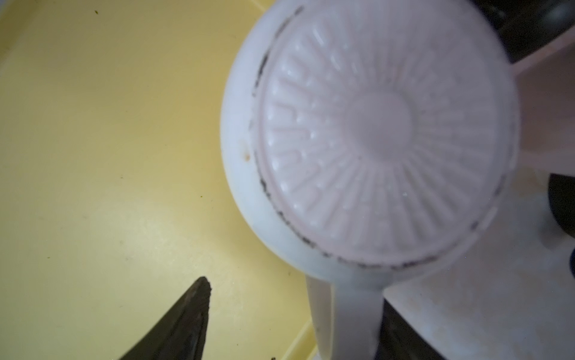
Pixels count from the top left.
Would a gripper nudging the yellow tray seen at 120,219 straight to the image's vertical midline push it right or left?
right
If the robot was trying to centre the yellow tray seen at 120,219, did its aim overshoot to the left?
no
